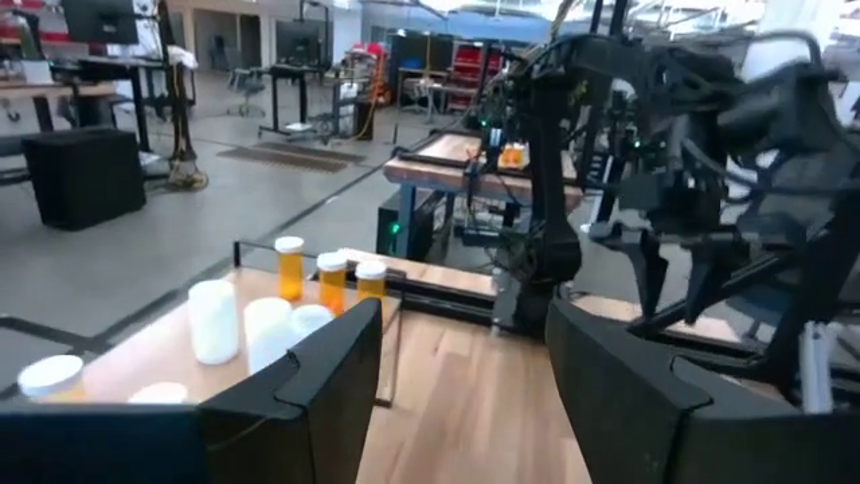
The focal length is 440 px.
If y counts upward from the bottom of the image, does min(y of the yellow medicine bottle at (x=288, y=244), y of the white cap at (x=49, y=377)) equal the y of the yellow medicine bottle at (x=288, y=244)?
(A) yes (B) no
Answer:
B
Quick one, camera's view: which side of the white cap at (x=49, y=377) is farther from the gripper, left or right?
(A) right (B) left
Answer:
B
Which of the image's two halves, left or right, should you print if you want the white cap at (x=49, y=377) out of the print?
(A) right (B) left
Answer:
A
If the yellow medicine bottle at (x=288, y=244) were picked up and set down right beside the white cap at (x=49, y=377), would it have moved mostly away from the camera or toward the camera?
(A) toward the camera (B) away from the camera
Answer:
A
